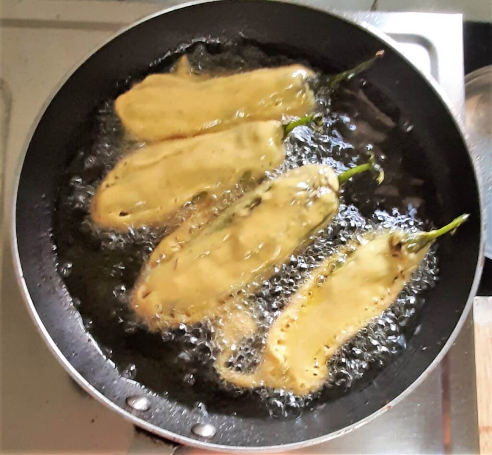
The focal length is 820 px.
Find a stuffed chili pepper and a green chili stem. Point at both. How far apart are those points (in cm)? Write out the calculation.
Stuffed chili pepper: at (219, 100), depth ~ 46.3 cm
Green chili stem: at (433, 234), depth ~ 44.0 cm
Offset across the image ~ 13.8 cm
Depth offset = 46.3 - 44.0 = 2.3 cm
Straight-line distance = sqrt(offset across the image**2 + depth offset**2) = sqrt(13.8**2 + 2.3**2) = 14.0 cm
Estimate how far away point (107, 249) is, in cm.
45.7
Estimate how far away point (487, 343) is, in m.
0.46
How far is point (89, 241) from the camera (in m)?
0.46
